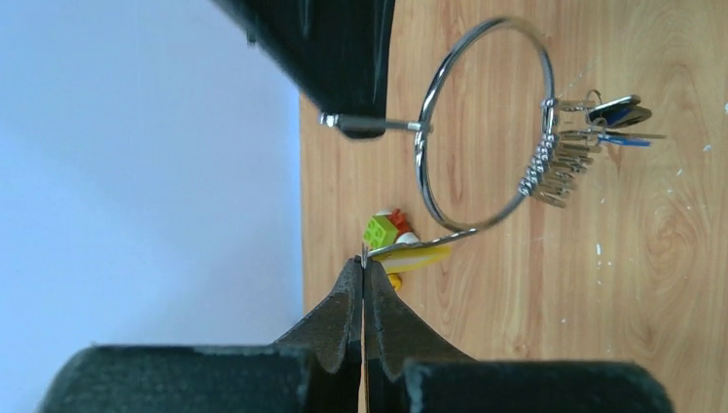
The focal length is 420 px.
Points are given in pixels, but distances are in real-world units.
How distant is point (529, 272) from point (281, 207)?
0.457 metres

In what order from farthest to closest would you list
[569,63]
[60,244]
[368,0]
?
1. [60,244]
2. [569,63]
3. [368,0]

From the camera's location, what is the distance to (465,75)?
426mm

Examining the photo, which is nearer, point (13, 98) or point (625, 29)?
point (625, 29)

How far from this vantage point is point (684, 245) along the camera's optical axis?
0.927ft

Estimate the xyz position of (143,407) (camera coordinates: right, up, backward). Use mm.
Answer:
(-16, -15, -31)

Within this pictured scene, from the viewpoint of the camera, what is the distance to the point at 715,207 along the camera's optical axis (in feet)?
0.879

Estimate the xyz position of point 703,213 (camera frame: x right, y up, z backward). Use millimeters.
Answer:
(225, -5, -273)

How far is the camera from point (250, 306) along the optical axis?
704mm

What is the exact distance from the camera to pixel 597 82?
1.066ft

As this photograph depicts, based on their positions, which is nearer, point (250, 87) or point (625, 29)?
point (625, 29)

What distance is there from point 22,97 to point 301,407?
655 millimetres

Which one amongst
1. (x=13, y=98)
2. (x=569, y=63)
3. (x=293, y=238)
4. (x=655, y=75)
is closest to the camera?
(x=655, y=75)

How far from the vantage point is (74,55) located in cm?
54.4

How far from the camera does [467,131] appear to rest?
16.85 inches

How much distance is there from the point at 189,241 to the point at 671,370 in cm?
60.2

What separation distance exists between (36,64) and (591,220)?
2.113 feet

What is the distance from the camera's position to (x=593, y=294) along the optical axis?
1.096ft

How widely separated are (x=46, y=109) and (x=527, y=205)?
1.904 feet

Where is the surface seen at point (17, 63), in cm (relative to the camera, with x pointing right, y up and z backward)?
(-41.9, 17.2, -51.2)

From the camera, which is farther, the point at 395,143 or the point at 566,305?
the point at 395,143

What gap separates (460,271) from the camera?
44.5 centimetres
